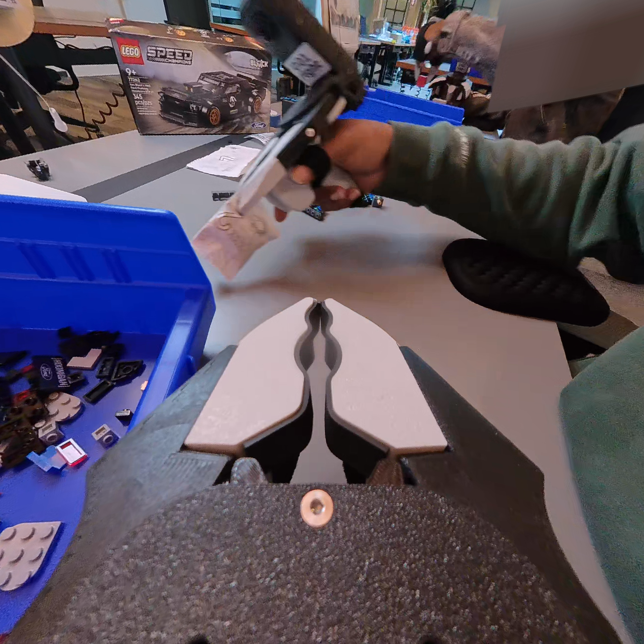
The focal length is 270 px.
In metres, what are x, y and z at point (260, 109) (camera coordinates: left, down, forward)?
(0.132, -0.457, 0.581)

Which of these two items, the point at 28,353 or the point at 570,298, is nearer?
the point at 28,353

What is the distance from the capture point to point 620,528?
15.3cm

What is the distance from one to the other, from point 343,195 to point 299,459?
0.257 m

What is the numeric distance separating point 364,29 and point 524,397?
7106 millimetres

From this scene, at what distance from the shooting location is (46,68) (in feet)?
5.606

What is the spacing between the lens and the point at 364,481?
168 mm

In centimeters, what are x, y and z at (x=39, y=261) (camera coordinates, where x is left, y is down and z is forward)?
(18.0, -3.8, 17.2)

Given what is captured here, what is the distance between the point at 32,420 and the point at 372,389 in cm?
20.8

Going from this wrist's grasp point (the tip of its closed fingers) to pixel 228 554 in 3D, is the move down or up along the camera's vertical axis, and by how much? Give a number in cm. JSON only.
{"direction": "down", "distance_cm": 4.7}

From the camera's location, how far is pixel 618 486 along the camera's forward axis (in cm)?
16.2

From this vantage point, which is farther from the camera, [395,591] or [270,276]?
[270,276]

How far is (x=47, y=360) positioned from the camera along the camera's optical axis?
0.185 meters

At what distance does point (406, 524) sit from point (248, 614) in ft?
0.089

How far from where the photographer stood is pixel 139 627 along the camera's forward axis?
3.6cm

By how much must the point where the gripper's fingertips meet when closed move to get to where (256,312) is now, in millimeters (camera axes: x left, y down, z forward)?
(61, 1, 111)

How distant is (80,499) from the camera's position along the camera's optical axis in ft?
0.479

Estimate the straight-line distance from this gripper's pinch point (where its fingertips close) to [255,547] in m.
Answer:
0.110

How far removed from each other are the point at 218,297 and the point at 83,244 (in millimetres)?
108

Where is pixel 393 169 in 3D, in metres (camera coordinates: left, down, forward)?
(-0.076, -0.161, 0.287)

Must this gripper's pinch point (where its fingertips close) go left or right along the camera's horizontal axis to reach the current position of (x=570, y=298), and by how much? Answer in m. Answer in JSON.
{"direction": "right", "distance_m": 0.274}

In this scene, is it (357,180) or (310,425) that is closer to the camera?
(310,425)

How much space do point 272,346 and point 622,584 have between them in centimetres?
22.8

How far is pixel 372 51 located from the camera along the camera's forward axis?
4908mm

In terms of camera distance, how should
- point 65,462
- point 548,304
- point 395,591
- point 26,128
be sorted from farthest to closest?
point 26,128, point 548,304, point 65,462, point 395,591

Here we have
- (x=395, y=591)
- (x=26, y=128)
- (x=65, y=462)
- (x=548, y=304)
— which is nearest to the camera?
(x=395, y=591)

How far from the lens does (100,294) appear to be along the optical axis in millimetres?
193
